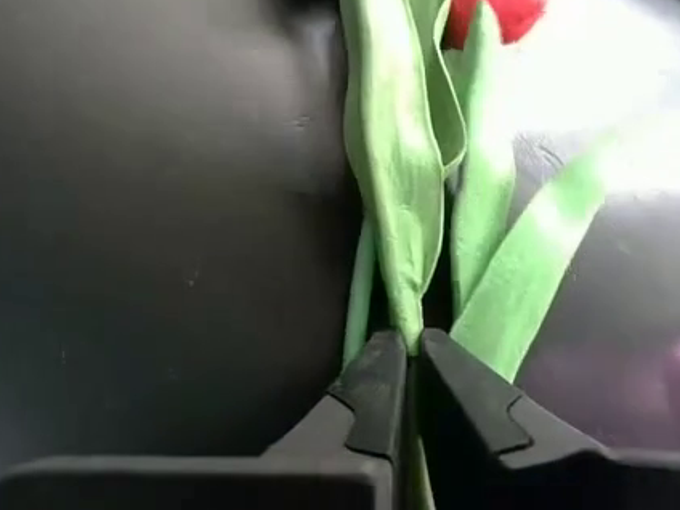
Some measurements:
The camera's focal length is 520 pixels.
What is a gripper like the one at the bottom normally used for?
Grasping and moving objects
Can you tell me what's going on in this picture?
A dark two-fingered gripper is closed around a green, leafy stem on a dark surface, with more green leaves and something red near the top.
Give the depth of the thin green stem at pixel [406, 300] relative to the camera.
roughly 10.4 centimeters
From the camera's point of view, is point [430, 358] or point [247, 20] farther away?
point [247, 20]
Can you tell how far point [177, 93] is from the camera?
roughly 11.9 centimeters
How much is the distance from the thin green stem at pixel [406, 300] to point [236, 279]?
roughly 3.5 centimeters
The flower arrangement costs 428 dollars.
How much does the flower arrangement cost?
It costs 428 dollars.
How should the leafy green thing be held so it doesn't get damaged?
Gently, without crushing it
